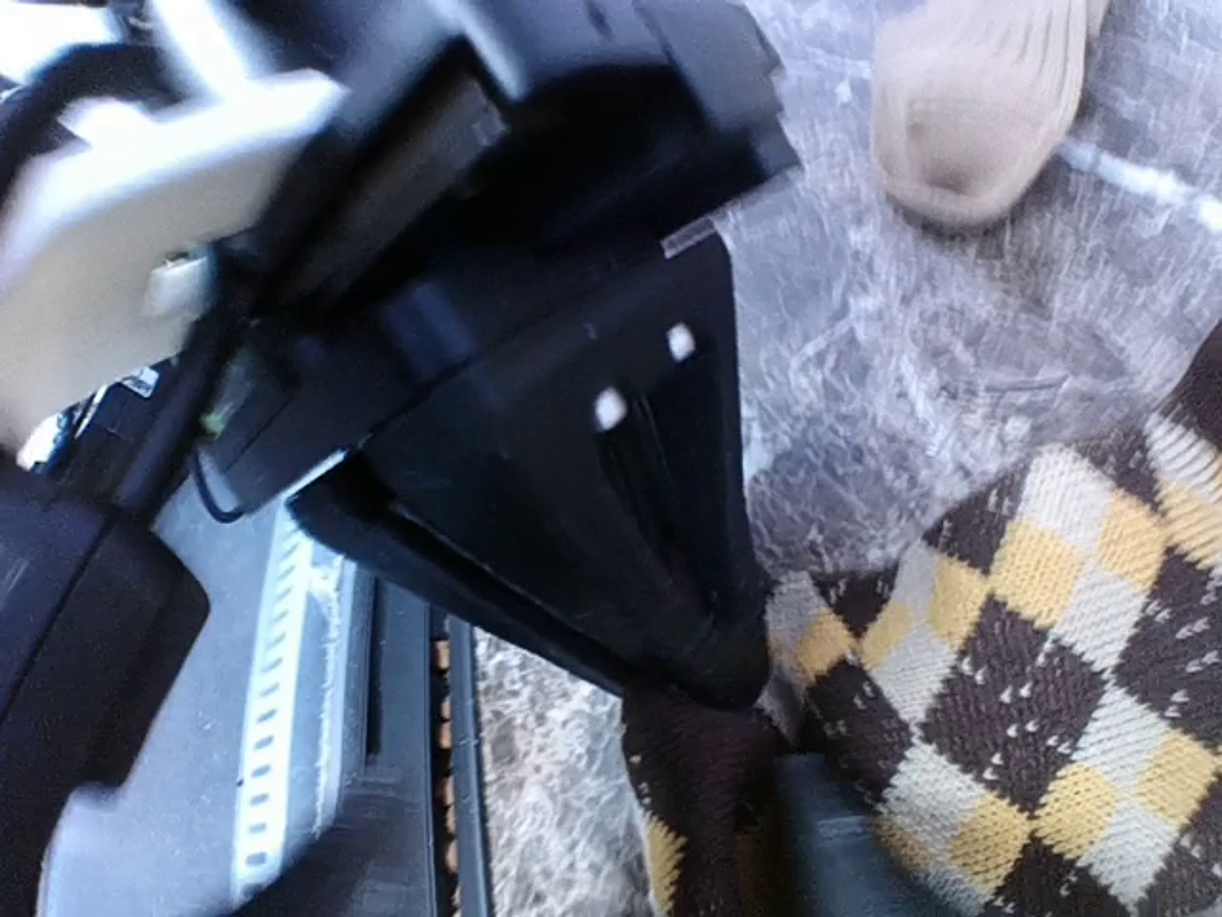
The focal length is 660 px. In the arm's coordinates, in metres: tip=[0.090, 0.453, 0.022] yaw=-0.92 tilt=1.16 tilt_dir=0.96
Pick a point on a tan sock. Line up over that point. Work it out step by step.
Tan sock: at (978, 77)
Where the gripper would land: (595, 792)
Offset right in the picture ≈ 0.109 m
Offset up in the picture ≈ 0.127 m
Picture right, in the arm's axes = (cos(yaw), sin(yaw)) = (cos(-0.92), sin(-0.92)) = (0.606, -0.796)
Picture up, in the arm's axes = (-sin(yaw), cos(yaw)) = (0.796, 0.606)
Move = offset right × picture right + offset up × picture up = 0.109 × (0.606, -0.796) + 0.127 × (0.796, 0.606) = (0.167, -0.010) m
Target = tip + move = (0.090, 0.453) + (0.167, -0.010) = (0.257, 0.443) m
Distance to move = √(0.167² + (-0.010)²) = 0.167 m
Lined up before the move (within 0.02 m)? 0.167 ≥ 0.02, so no
